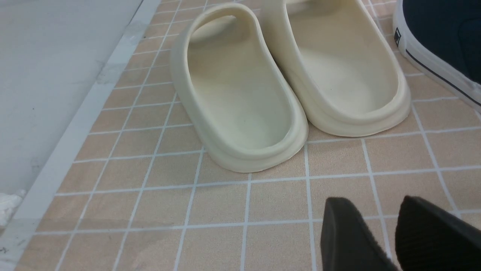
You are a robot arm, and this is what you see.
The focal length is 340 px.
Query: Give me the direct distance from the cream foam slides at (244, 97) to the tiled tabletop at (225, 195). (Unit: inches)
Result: Approximately 4.8 inches.
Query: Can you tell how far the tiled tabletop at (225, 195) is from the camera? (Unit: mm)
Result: Approximately 304 millimetres.
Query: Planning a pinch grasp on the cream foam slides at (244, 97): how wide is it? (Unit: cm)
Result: Approximately 10.4 centimetres.
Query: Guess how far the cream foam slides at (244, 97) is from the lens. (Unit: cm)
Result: Approximately 37.5 centimetres.
